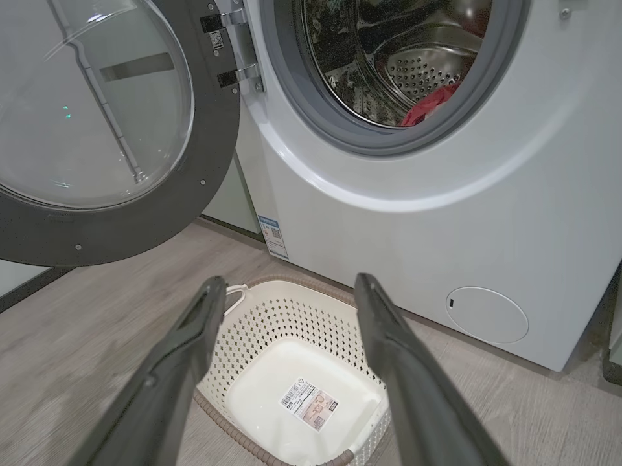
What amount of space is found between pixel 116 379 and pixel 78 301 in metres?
0.375

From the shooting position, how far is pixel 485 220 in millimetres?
402

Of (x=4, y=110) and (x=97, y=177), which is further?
(x=97, y=177)

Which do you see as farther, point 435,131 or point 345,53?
point 345,53

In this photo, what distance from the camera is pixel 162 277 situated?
2.862ft

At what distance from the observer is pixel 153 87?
0.408 meters

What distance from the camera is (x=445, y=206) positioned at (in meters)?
0.426

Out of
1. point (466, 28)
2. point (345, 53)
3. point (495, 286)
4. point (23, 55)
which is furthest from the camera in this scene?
point (345, 53)

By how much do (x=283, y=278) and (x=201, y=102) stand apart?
12.23 inches

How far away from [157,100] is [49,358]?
2.178 ft

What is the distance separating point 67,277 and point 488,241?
3.766ft

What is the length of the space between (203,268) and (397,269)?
21.82 inches

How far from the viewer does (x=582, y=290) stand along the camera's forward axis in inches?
14.82

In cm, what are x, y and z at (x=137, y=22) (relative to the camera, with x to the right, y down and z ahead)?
(-21.1, -25.7, 36.0)

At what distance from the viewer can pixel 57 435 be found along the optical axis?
0.509 metres

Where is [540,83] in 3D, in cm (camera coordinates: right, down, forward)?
(21.7, -14.2, 30.6)

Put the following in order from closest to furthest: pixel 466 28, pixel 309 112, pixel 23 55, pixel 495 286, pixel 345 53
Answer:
pixel 23 55
pixel 495 286
pixel 309 112
pixel 466 28
pixel 345 53

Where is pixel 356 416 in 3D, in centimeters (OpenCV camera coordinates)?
(6.7, 27.3, 47.1)

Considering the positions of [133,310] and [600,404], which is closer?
[600,404]

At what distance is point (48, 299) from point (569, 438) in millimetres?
1206

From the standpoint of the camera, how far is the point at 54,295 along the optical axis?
874mm

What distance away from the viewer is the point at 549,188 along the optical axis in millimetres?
337

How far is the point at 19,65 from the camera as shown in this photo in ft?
0.987
